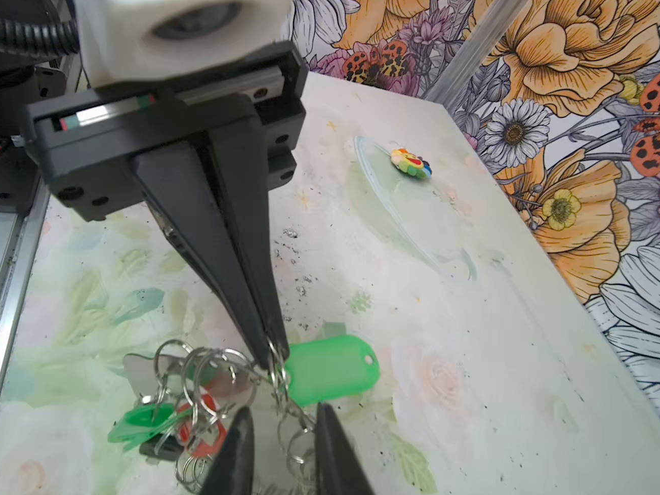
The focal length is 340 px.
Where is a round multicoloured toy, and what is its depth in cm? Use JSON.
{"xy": [406, 162], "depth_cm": 54.2}
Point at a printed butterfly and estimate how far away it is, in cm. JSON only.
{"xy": [376, 63], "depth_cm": 73.1}
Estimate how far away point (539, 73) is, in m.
0.629
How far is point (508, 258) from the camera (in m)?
0.521
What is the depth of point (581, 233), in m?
0.557
